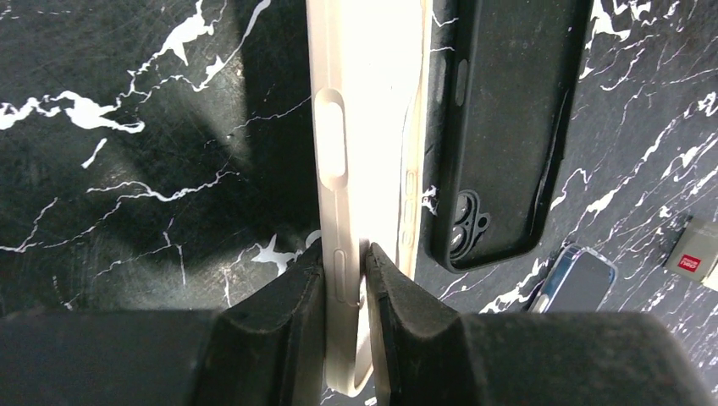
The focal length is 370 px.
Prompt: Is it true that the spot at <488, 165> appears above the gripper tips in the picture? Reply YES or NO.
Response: YES.

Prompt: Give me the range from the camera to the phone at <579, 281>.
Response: ~0.259 metres.

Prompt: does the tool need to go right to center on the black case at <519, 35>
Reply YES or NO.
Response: YES.

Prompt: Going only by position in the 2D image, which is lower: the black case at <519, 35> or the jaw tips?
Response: The jaw tips.

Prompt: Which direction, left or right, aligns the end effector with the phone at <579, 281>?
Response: Right.

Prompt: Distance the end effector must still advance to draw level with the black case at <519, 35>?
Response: ~0.088 metres.

